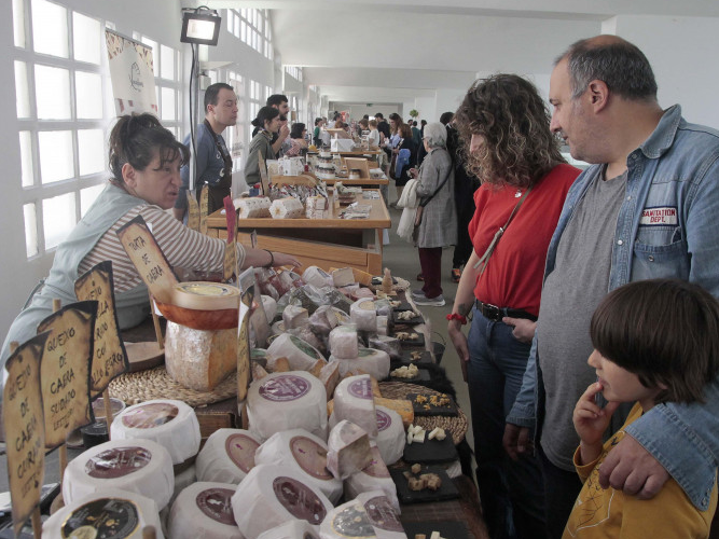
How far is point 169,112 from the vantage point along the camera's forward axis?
6.74 metres

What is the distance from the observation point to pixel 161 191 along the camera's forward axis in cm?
201

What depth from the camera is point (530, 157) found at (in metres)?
1.81

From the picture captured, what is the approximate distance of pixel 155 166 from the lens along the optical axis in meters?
1.95

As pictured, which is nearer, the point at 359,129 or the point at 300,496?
the point at 300,496

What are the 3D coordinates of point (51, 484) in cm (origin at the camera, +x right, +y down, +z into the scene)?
(-55, 39, 112)

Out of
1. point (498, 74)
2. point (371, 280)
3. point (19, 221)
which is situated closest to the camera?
point (498, 74)

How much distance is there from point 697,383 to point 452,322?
3.80 feet

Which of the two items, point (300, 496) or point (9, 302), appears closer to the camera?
point (300, 496)

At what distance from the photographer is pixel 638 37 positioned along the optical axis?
22.9 ft

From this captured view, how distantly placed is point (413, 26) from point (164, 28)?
7382 mm

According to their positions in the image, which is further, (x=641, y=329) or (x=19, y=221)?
(x=19, y=221)

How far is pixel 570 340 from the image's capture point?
1391 millimetres

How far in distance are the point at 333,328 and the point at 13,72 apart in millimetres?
2393

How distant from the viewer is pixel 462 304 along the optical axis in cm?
221

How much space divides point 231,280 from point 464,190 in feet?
12.5

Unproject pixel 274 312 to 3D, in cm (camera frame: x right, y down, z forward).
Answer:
(-27, 13, 196)

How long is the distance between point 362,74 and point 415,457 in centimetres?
2025

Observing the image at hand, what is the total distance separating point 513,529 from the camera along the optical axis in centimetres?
213

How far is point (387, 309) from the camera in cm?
208

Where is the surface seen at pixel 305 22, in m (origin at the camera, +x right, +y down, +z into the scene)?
(-1.10, -5.07, 12.96)

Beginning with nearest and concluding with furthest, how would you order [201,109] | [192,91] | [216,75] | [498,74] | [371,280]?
[498,74], [371,280], [192,91], [201,109], [216,75]

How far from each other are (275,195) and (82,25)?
1645 mm
